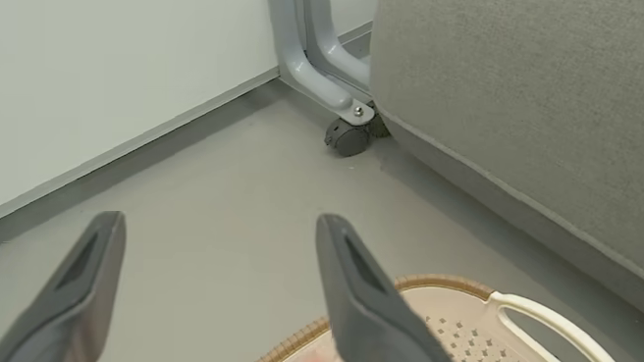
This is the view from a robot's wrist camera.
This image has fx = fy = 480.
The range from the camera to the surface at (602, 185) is 18 in.
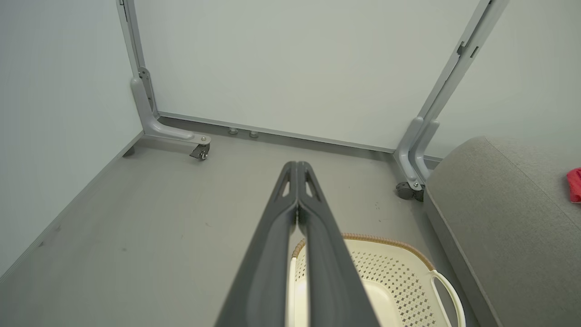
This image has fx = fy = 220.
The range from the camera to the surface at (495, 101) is 30 in.
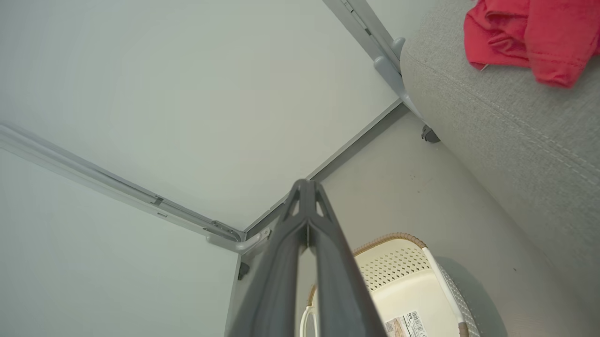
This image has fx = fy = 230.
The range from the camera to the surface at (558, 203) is 7 in.
